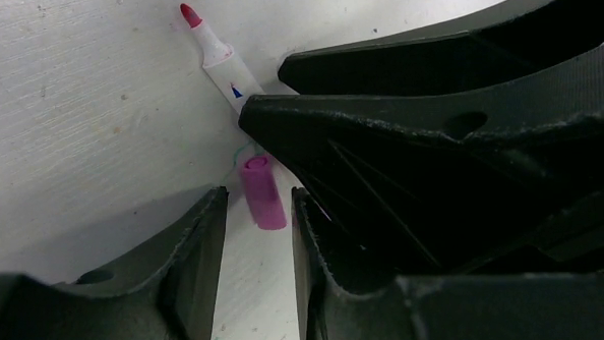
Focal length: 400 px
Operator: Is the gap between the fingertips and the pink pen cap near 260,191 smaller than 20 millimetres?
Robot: Yes.
